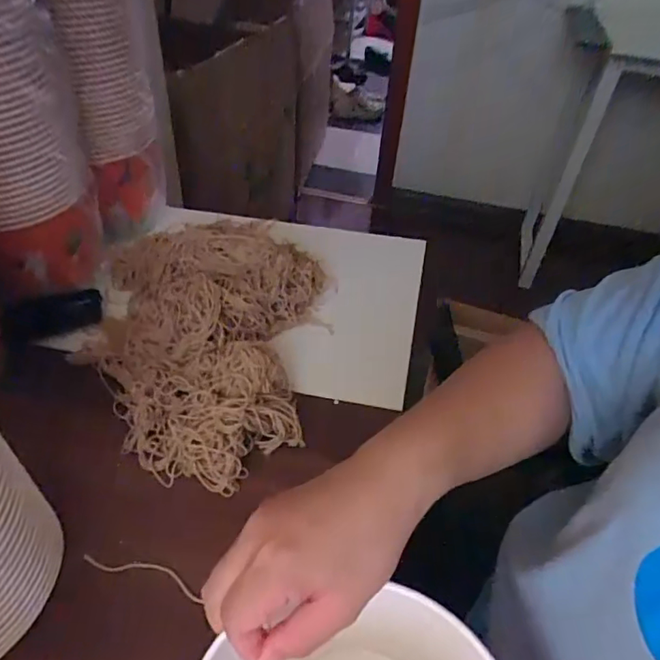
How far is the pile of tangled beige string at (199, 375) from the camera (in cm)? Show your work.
Opposite edges: (225, 219), (225, 496)
Physical span ≈ 31.0 cm
Span in the image = 496 - 219 = 277 px
Focal length ≈ 520 px
Depth = focal length * physical span / span in the image = 520 * 31.0 / 277 = 58.2 cm
